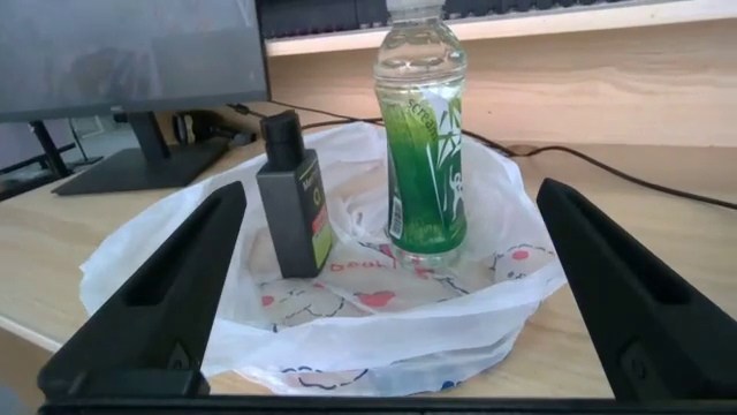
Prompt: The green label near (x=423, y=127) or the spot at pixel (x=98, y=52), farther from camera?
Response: spot at pixel (x=98, y=52)

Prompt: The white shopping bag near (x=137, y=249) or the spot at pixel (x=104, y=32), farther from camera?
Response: spot at pixel (x=104, y=32)

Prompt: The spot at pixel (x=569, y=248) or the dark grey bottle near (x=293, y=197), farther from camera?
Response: dark grey bottle near (x=293, y=197)

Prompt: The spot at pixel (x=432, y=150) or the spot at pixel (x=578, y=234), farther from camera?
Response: spot at pixel (x=432, y=150)

